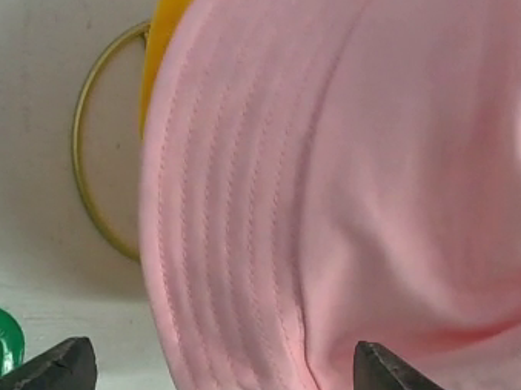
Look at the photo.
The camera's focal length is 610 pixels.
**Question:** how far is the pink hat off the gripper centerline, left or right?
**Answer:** right 6.8 cm

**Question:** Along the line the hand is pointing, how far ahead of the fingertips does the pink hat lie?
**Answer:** 6.2 cm

